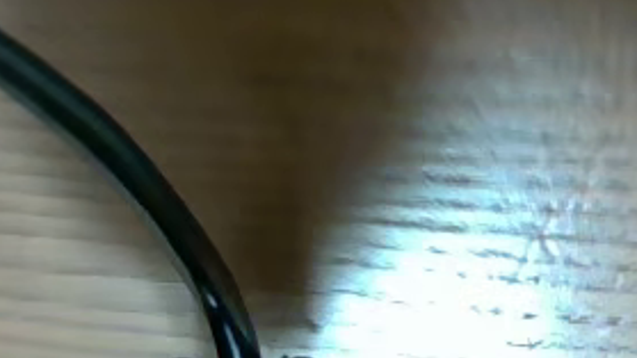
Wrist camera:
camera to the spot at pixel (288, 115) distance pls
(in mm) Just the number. 82
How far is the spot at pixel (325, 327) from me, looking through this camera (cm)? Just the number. 9.8
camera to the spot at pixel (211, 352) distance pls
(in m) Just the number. 0.099
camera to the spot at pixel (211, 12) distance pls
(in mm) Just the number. 77
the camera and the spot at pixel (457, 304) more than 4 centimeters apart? yes
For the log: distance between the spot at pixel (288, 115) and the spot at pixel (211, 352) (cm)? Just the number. 3.6
